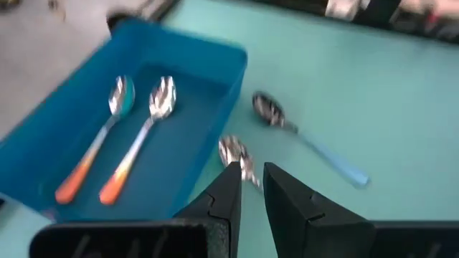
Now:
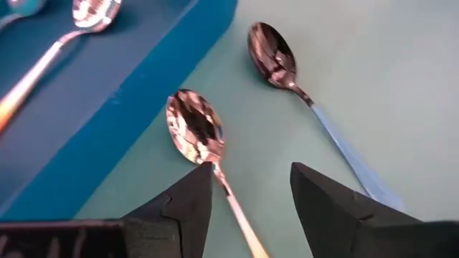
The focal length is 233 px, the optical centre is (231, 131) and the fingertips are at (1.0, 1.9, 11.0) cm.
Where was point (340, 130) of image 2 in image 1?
[319, 144]
